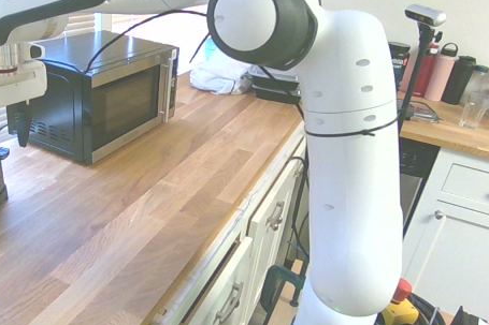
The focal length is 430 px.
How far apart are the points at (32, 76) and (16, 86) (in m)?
0.042
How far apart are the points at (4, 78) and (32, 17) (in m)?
0.243
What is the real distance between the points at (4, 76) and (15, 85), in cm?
2.8
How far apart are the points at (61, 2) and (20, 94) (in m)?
0.318
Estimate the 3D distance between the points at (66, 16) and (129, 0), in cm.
19.3
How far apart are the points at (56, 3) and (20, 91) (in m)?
0.309
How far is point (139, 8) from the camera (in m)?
0.561
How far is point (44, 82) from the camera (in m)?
0.845
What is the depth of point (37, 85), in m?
0.832
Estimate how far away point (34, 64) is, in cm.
80.6
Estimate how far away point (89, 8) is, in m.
0.550
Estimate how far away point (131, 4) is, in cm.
55.3
